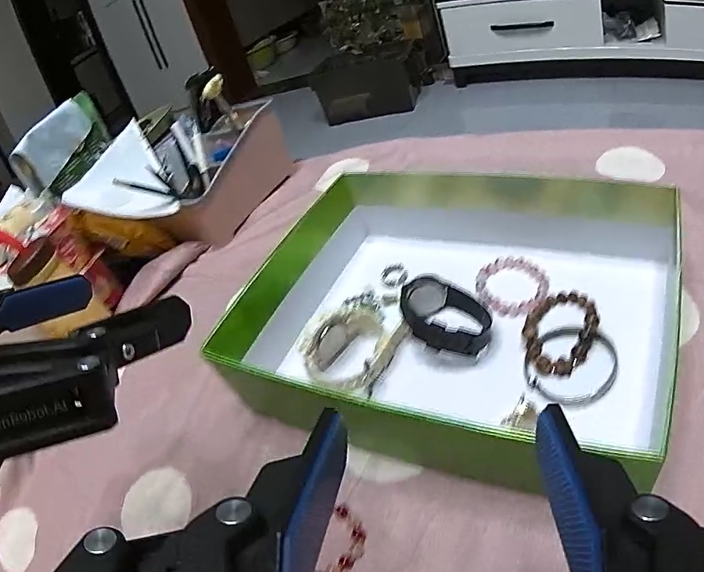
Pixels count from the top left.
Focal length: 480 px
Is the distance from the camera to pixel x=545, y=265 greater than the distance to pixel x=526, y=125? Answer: No
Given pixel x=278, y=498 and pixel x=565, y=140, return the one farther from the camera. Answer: Pixel x=565, y=140 is deeper.
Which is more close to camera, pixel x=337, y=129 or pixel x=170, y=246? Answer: Pixel x=170, y=246 is in front.
